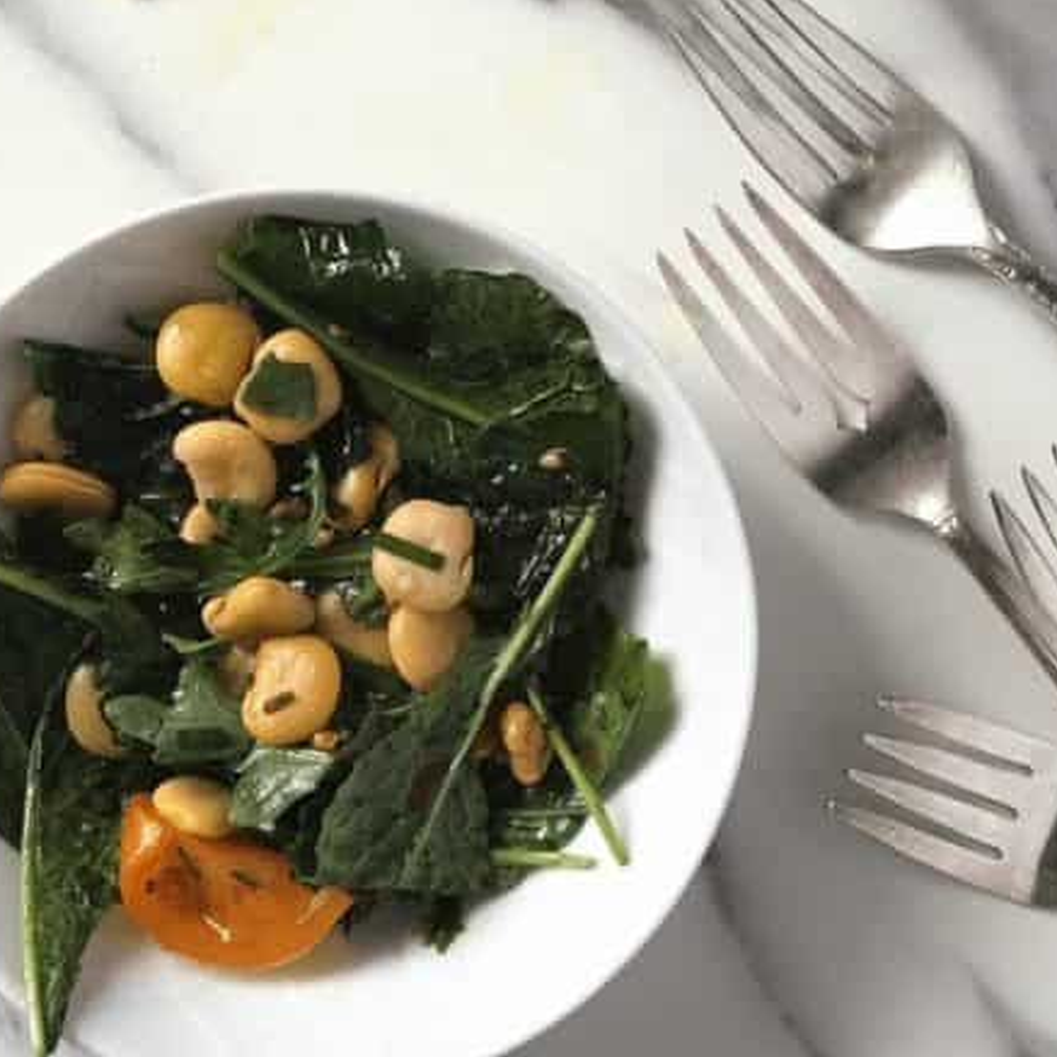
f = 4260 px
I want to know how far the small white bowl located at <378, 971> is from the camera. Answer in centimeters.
~67.9 cm
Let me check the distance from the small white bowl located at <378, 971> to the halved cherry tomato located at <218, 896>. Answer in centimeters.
~2.9 cm
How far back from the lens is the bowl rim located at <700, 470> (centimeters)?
~66.3 cm
